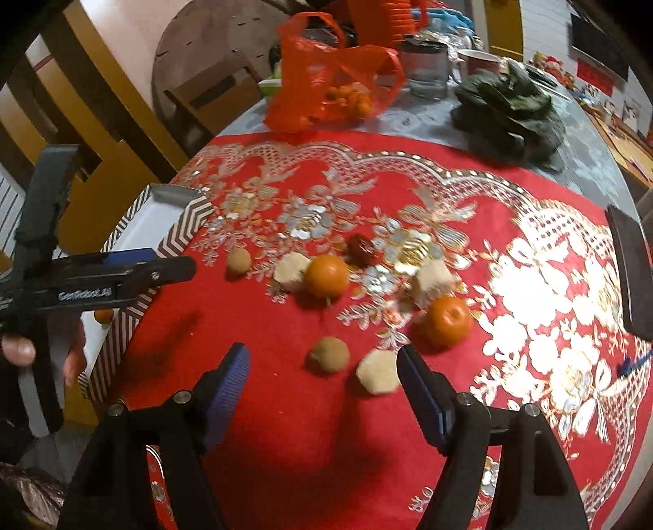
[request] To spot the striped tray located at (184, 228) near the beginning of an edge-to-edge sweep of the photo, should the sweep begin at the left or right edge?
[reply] left
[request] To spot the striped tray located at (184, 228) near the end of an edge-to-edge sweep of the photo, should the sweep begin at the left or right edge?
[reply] right
